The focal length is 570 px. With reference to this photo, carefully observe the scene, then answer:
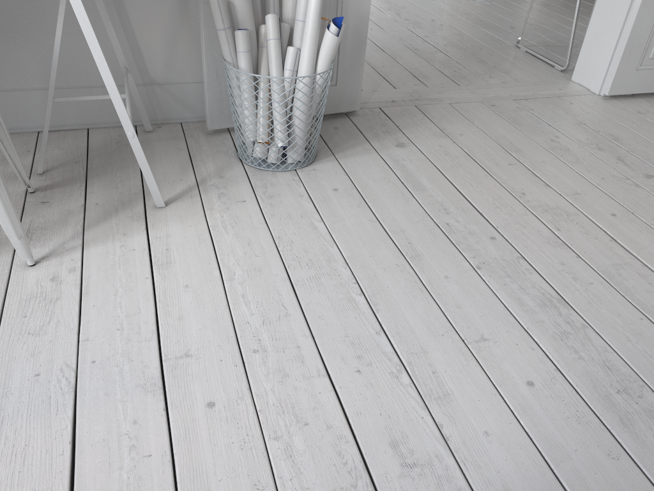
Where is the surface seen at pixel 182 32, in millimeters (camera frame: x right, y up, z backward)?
(-531, 776, -2089)

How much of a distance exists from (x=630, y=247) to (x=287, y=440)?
1253 millimetres

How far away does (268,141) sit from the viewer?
1.94 metres

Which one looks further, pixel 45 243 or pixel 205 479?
pixel 45 243

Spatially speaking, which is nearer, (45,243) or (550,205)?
(45,243)

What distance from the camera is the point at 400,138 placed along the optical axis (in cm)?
229

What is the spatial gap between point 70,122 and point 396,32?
2.20 meters

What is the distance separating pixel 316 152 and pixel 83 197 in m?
0.83

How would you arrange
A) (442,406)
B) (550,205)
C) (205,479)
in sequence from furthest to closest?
(550,205)
(442,406)
(205,479)

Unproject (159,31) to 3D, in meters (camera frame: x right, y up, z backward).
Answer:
(-0.61, 0.77, -2.06)

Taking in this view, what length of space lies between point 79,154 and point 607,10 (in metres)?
2.49

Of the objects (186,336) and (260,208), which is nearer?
(186,336)

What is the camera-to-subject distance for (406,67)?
303 cm

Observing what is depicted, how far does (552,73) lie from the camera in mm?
3113

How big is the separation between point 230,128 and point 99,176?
58 centimetres

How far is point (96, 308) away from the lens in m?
1.37

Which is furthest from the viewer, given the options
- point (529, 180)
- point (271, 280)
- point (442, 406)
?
point (529, 180)

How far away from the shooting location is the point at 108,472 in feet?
3.37

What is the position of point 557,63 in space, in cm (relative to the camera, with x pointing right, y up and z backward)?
(133, 104, -326)

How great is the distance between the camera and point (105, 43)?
6.66 feet

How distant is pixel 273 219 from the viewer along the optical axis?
1.74m

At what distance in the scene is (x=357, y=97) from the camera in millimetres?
2394

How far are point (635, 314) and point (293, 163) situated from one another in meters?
1.18
